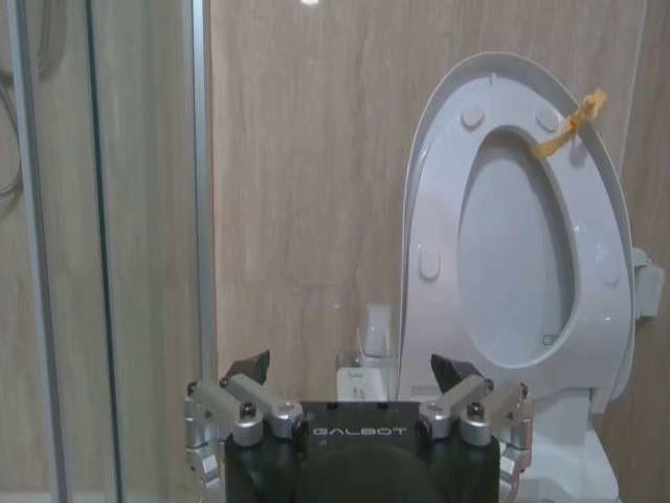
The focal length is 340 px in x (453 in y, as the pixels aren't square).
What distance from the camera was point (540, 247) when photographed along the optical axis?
24.10 inches

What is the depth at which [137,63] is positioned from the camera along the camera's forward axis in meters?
0.590

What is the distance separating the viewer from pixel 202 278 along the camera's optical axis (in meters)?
0.870

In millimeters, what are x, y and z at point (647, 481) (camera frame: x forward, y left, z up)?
(835, -760, -411)

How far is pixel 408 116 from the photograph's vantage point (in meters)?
0.869

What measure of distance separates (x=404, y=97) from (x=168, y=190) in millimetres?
579

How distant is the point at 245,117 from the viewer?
2.799 ft

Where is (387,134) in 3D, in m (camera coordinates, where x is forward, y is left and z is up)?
(0.871, -0.128, 0.235)

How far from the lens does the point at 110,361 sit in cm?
48.9

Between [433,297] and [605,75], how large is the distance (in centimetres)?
74.7

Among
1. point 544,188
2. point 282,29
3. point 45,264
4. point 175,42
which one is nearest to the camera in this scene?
point 45,264

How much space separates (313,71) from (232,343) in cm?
56.2

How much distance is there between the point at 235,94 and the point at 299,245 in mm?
323

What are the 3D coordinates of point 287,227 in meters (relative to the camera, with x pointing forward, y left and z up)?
(0.885, 0.130, 0.057)

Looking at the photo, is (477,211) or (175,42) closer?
(477,211)

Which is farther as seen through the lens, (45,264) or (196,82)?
(196,82)

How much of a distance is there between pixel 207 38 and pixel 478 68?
1.994ft

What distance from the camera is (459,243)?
0.573 metres

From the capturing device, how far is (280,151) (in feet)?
2.840

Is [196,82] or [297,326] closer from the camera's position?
[196,82]

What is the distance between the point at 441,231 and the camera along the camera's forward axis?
57.3 centimetres

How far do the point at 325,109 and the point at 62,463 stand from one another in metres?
0.711

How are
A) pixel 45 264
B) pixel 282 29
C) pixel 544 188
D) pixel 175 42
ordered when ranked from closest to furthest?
pixel 45 264 → pixel 544 188 → pixel 175 42 → pixel 282 29
